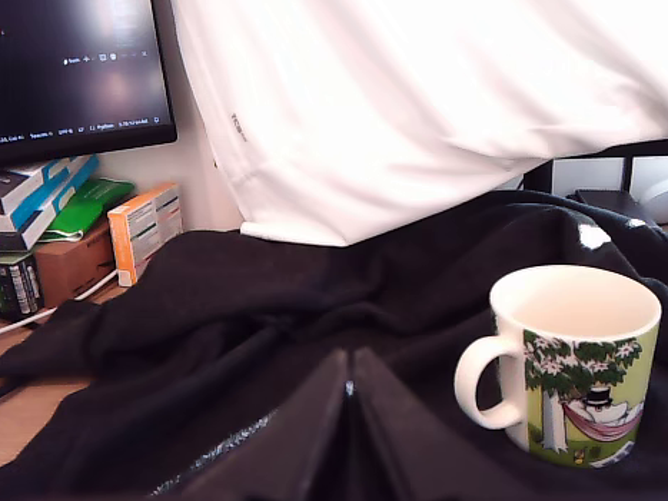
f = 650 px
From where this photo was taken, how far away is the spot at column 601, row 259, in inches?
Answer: Around 17.6 inches.
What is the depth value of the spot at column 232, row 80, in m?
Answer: Depth: 0.494 metres.
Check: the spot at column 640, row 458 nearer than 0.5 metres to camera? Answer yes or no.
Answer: Yes.
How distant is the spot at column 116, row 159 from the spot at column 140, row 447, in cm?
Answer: Estimated: 39.1 centimetres.
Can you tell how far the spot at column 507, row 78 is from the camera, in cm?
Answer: Depth: 44.0 centimetres.
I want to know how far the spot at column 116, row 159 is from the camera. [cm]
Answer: The depth is 68.5 centimetres.
